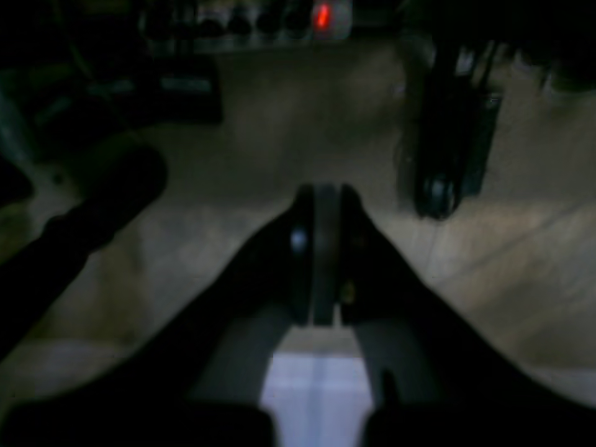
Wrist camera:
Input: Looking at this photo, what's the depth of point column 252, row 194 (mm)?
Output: about 721 mm
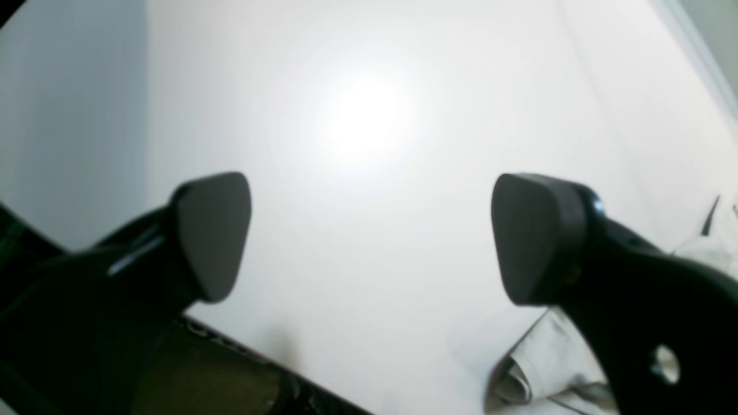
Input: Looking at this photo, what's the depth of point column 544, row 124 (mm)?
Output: about 334 mm
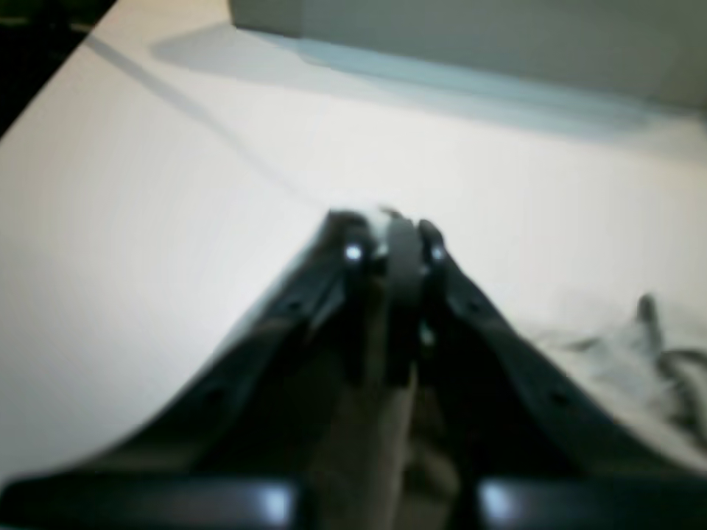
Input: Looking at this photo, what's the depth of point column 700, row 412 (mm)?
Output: about 292 mm
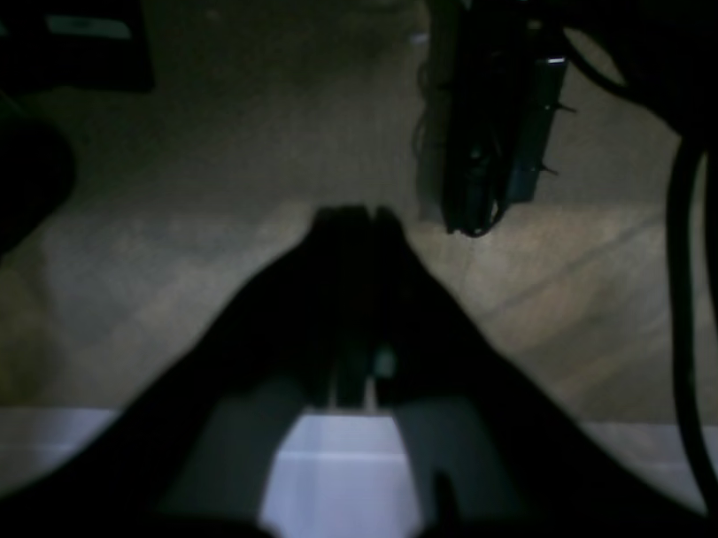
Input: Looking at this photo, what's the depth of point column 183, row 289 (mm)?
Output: about 788 mm
